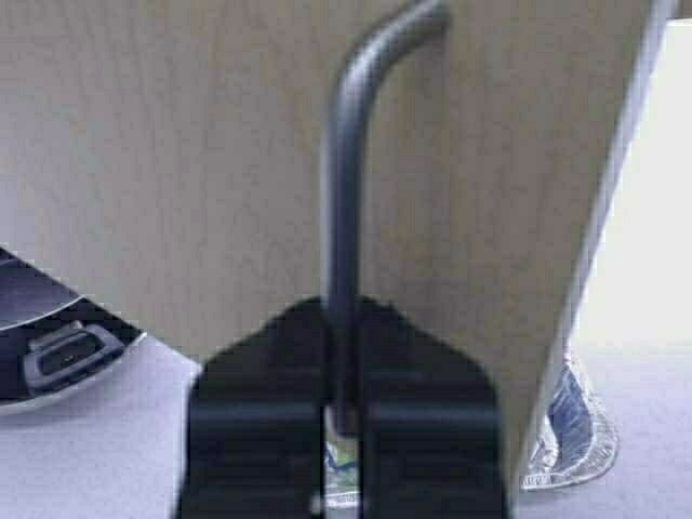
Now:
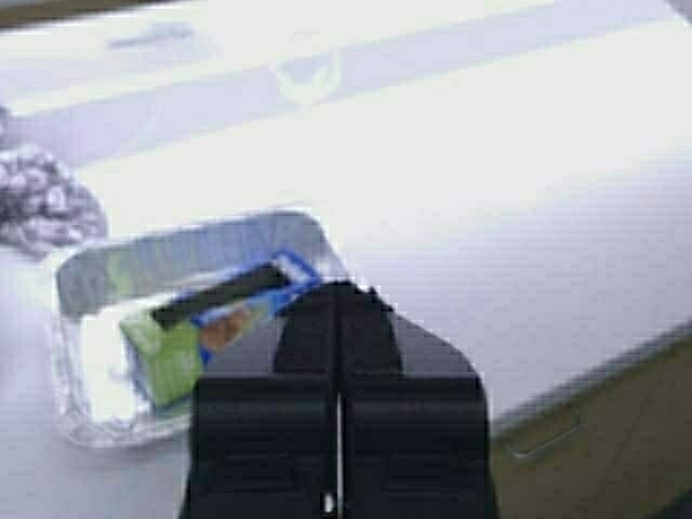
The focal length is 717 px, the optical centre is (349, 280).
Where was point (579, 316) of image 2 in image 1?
out of view
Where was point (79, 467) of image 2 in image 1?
out of view
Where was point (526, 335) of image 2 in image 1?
out of view
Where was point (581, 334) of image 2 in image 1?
out of view
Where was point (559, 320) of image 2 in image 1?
out of view
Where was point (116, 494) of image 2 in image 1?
out of view
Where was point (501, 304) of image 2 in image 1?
out of view
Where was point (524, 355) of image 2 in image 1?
out of view
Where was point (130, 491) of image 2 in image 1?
out of view
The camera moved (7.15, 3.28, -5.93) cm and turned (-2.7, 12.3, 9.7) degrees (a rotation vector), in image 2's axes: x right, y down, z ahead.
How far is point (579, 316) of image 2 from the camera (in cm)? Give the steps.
In image 1: out of view, so can't triangulate
Depth: about 72.5 cm
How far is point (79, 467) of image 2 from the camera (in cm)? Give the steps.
In image 1: out of view, so can't triangulate
Depth: about 58.4 cm
